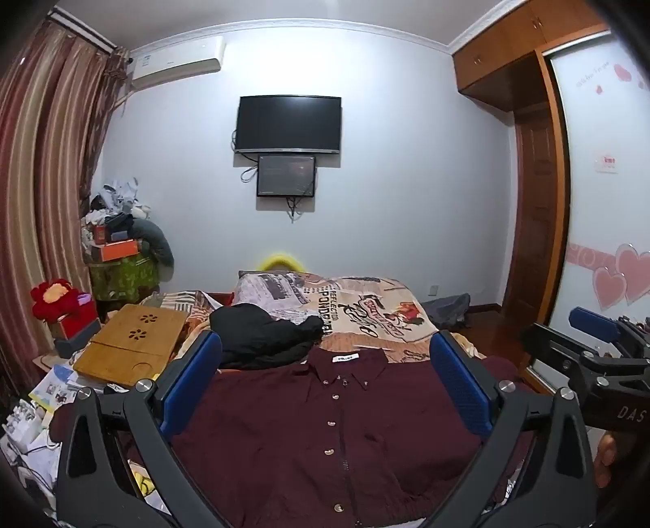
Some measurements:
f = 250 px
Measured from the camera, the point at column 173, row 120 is 1.42 m away.
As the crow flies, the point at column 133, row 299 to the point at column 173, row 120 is 1.35 m.
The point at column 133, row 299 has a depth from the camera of 1.26 m.
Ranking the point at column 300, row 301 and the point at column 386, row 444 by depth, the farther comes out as the point at column 300, row 301.
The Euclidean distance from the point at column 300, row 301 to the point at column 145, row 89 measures 2.18 m.
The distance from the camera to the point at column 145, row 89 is 1.30 m.
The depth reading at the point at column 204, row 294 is 1.13 m.
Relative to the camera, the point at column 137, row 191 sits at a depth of 1.51 m.
